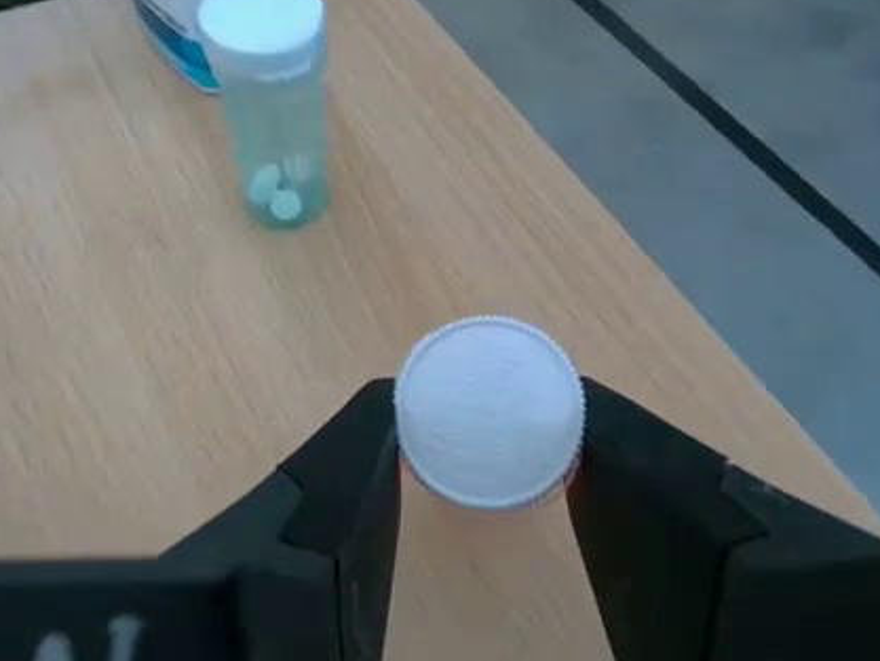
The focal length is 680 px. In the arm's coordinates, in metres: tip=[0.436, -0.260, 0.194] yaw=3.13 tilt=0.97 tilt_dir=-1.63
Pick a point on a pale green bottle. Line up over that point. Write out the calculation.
Pale green bottle: pixel (271, 119)
Where the gripper would land: (492, 407)
Offset right in the image ~ -0.045 m
Offset up in the image ~ 0.070 m
Image right, in the arm's axes = (cos(yaw), sin(yaw)) = (cos(3.13), sin(3.13)) = (-1.000, 0.012)
Image up, in the arm's axes = (-sin(yaw), cos(yaw)) = (-0.012, -1.000)
Move = offset right * image right + offset up * image up = -0.045 * (-1.000, 0.012) + 0.070 * (-0.012, -1.000) = (0.044, -0.071) m
New position = tip + move = (0.436, -0.260) + (0.044, -0.071) = (0.480, -0.331) m
Distance to move = sqrt(0.044**2 + (-0.071)**2) = 0.084 m
Lined up before moving (within 0.02 m)? 0.084 >= 0.02, so no
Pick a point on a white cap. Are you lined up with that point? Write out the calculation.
White cap: pixel (488, 408)
Where the gripper would land: (492, 407)
Offset right in the image ~ -0.003 m
Offset up in the image ~ -0.008 m
Image right, in the arm's axes = (cos(yaw), sin(yaw)) = (cos(3.13), sin(3.13)) = (-1.000, 0.012)
Image up, in the arm's axes = (-sin(yaw), cos(yaw)) = (-0.012, -1.000)
Move = offset right * image right + offset up * image up = -0.003 * (-1.000, 0.012) + (-0.008) * (-0.012, -1.000) = (0.003, 0.008) m
New position = tip + move = (0.436, -0.260) + (0.003, 0.008) = (0.439, -0.252) m
Distance to move = sqrt(0.003**2 + 0.008**2) = 0.009 m
Lined up (within 0.02 m)? 0.009 < 0.02, so yes
